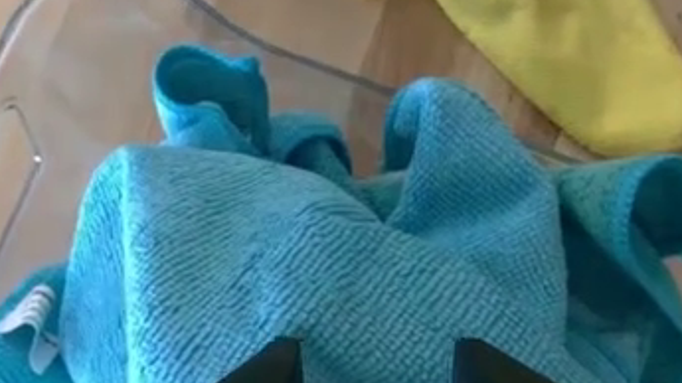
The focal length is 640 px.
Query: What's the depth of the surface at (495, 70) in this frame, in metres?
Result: 0.280 metres.
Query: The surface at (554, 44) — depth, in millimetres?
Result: 261 millimetres.
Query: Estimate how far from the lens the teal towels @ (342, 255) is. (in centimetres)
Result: 13.9 centimetres.
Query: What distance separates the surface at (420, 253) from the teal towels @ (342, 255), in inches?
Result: 0.7 inches.
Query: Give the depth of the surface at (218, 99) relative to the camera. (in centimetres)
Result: 20.7 centimetres.
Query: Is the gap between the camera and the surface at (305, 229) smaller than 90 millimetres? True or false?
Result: False.
